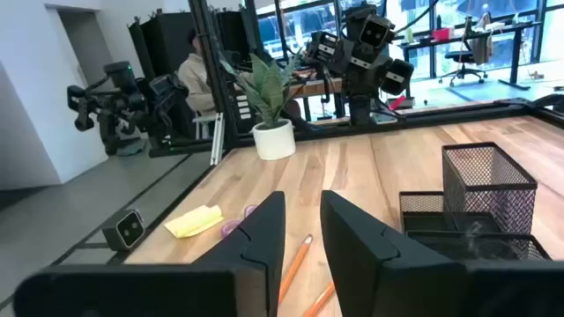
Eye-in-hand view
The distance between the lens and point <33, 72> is 300.4 centimetres.
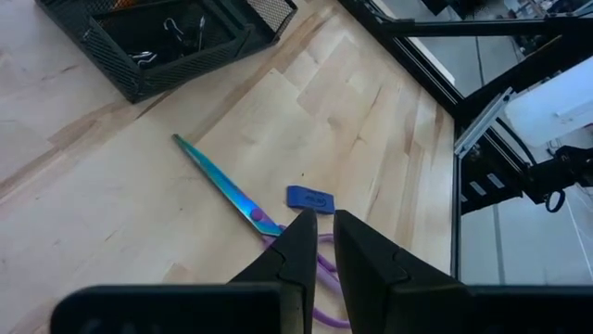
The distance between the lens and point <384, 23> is 53.1 centimetres.
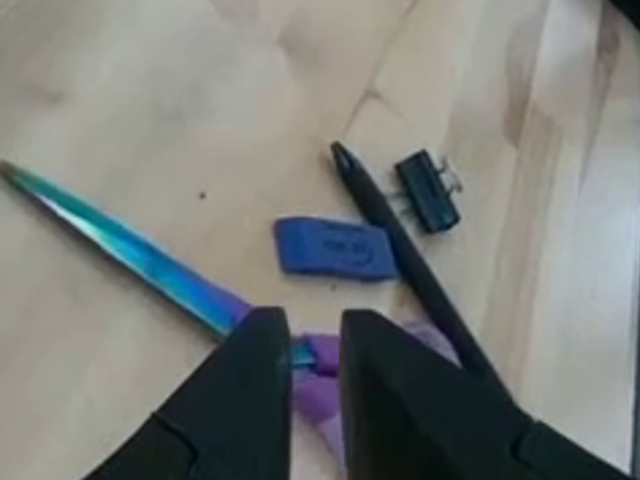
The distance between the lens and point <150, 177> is 28.4 centimetres.
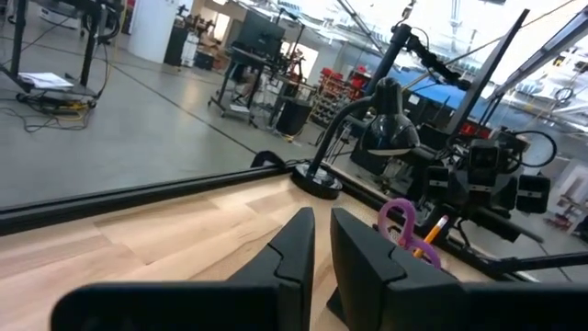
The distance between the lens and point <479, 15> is 326.4 centimetres.
